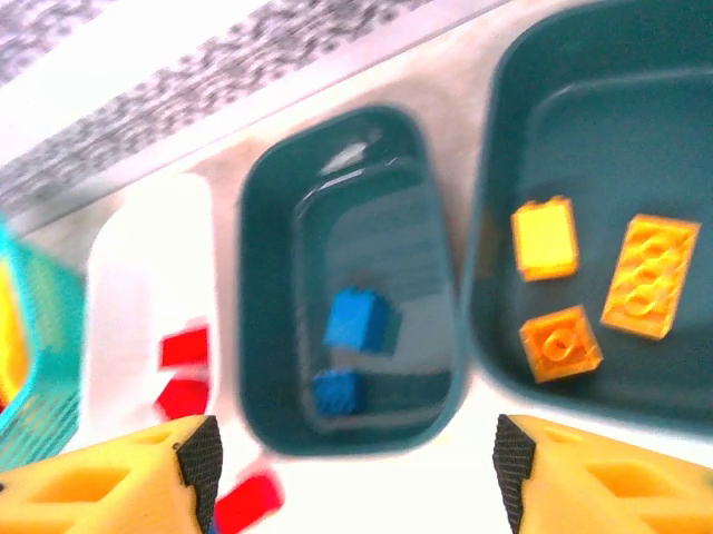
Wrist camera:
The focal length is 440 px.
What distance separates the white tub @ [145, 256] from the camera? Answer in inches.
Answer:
I'd say 18.8 inches.
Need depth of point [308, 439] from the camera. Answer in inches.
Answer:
Approximately 12.3 inches.
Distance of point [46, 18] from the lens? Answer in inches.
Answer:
Approximately 13.8 inches.
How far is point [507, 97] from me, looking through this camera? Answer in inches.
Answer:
It's roughly 11.3 inches from the lens.
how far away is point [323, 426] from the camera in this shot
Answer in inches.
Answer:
I'd say 13.3 inches.
